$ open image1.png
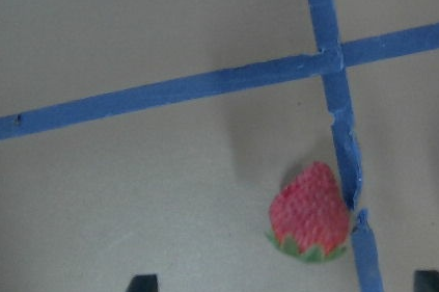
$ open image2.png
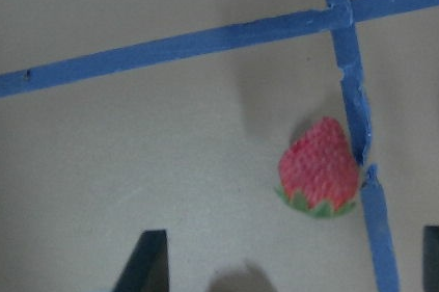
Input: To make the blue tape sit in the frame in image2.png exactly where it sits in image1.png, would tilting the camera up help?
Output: Yes.
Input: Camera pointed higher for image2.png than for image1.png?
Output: No.
